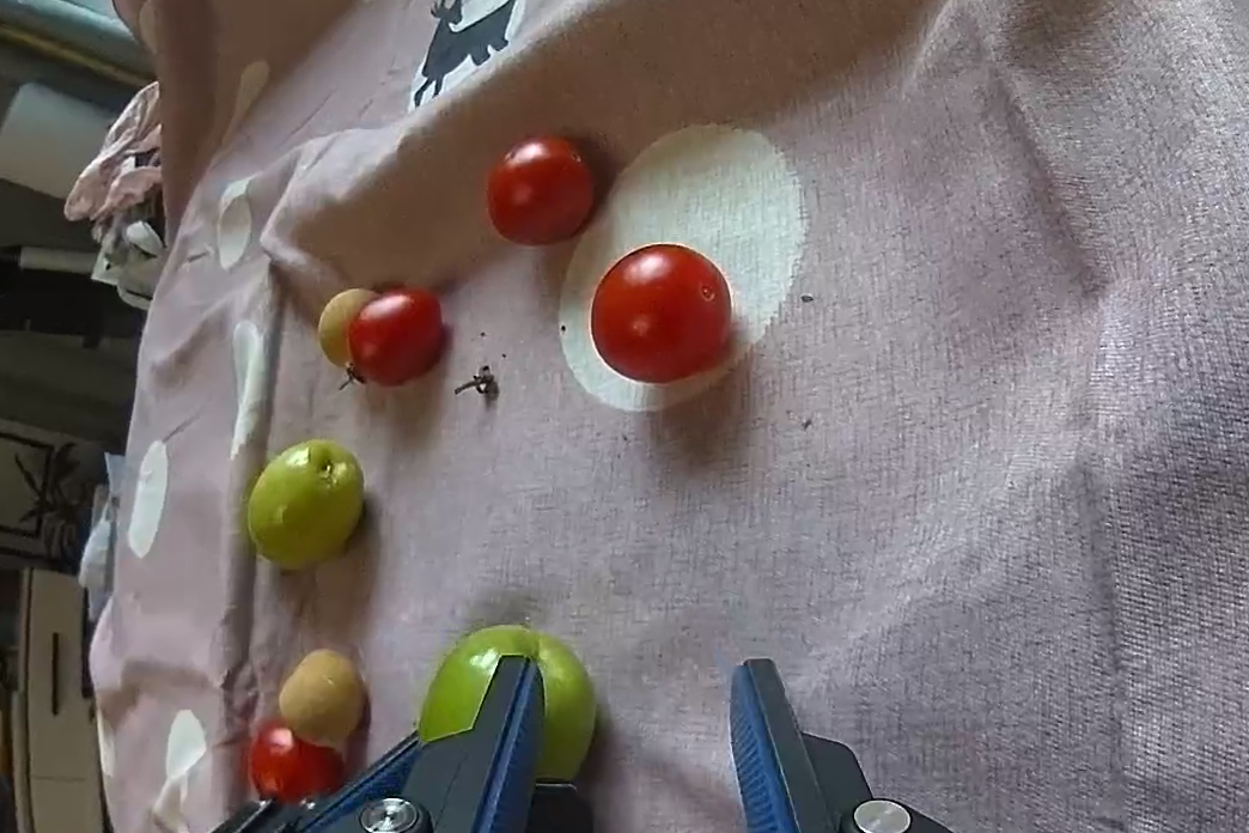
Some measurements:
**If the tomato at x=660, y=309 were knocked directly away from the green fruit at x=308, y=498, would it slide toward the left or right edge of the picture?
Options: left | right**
right

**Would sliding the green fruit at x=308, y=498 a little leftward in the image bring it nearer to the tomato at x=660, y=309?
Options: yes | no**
no

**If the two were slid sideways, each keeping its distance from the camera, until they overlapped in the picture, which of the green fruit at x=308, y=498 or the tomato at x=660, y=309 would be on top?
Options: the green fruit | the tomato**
the tomato

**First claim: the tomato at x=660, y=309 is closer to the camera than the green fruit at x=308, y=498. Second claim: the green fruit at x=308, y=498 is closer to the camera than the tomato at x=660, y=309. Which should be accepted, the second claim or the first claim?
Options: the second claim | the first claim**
the first claim

